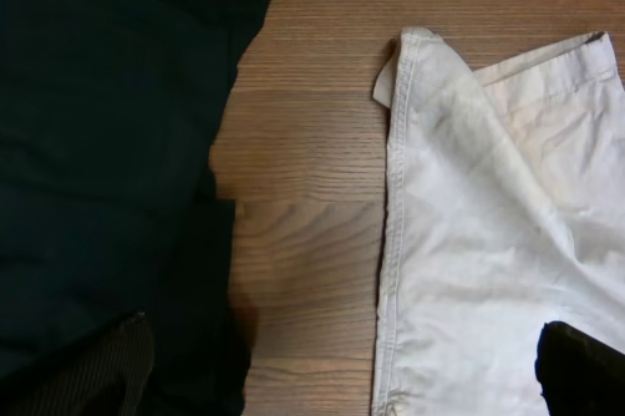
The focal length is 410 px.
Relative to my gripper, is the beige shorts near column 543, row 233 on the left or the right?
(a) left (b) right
b
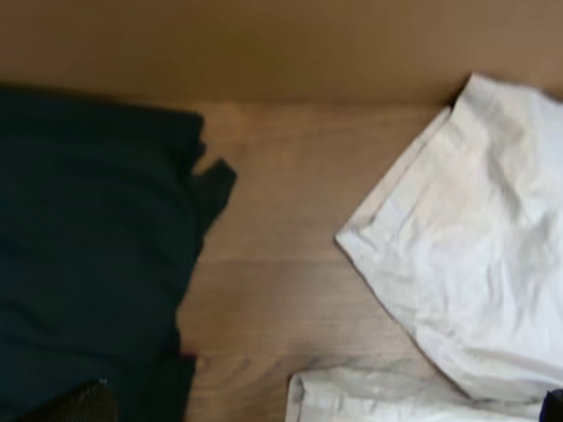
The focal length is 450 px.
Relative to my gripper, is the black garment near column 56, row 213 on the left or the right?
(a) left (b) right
a
